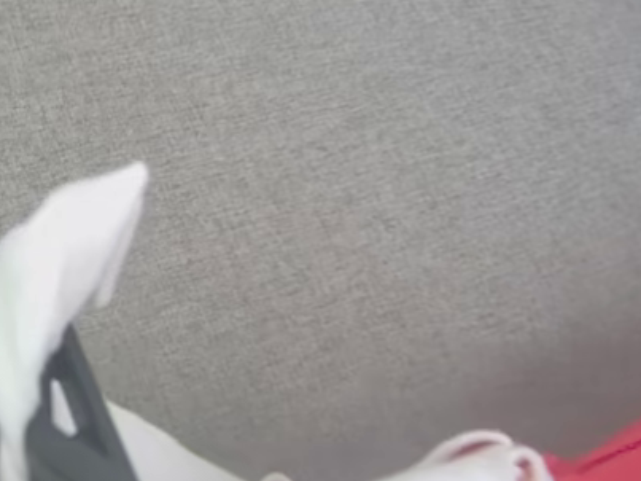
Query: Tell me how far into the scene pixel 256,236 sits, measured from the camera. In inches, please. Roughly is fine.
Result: About 9 in from the camera.
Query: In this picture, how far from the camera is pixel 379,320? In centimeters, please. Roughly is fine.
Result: It's about 25 cm away.
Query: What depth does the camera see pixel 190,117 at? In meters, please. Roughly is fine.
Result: Looks like 0.24 m.
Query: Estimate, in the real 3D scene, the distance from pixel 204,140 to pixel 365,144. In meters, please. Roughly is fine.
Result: About 0.06 m, straight-line.
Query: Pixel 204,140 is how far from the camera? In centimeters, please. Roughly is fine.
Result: Depth: 24 cm.
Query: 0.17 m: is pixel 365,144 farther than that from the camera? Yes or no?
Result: Yes.
